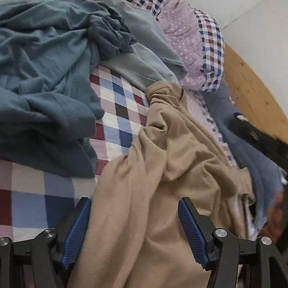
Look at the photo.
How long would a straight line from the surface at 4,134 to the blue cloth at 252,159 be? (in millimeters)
Approx. 739 millimetres
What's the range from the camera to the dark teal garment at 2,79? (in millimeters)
Approx. 102 millimetres
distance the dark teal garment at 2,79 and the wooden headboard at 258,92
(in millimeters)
Approx. 1208 millimetres
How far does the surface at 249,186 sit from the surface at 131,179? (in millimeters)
Approx. 524 millimetres
